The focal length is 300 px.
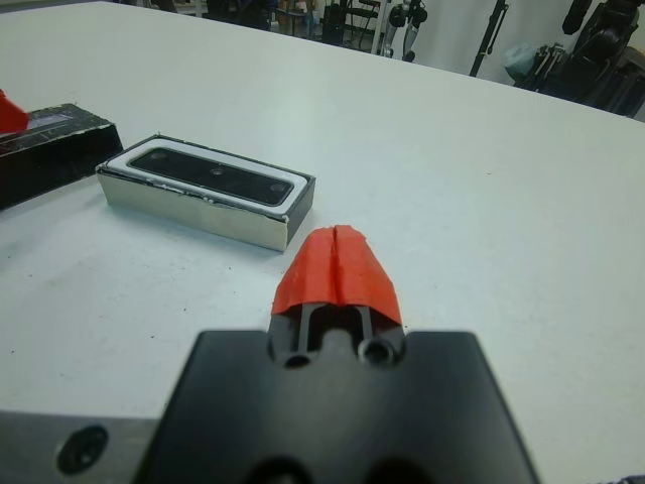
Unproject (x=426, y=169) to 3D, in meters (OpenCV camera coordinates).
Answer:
(0.080, -0.077, 0.256)

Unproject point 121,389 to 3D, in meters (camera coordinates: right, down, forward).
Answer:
(-0.069, 0.042, 0.098)

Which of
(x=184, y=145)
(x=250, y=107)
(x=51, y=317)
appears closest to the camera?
(x=51, y=317)

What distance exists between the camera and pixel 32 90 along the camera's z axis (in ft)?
0.859

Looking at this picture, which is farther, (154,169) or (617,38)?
(617,38)

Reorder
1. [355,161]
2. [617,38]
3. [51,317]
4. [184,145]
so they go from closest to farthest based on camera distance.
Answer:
[51,317] → [184,145] → [355,161] → [617,38]

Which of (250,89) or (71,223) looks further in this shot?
(250,89)

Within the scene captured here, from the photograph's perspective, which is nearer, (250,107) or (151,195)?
(151,195)

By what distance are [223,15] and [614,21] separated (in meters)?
2.474

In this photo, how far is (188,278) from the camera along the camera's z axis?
136 mm

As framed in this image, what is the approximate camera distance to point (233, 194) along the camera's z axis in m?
0.152

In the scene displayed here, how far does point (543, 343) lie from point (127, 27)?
0.689 metres

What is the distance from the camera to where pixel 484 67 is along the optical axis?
8.399ft

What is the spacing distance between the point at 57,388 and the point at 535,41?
3.285m

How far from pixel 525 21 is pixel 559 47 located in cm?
61.0

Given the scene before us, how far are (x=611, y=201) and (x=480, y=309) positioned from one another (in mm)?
228

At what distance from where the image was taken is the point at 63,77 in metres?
0.292

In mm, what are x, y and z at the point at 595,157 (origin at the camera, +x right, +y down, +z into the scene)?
(307, -120, 345)

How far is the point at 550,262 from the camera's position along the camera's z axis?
0.187 metres

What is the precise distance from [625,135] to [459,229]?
47.6 centimetres

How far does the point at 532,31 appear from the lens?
7.515 feet

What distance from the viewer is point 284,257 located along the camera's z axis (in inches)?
6.08

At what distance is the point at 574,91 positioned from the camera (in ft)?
4.765
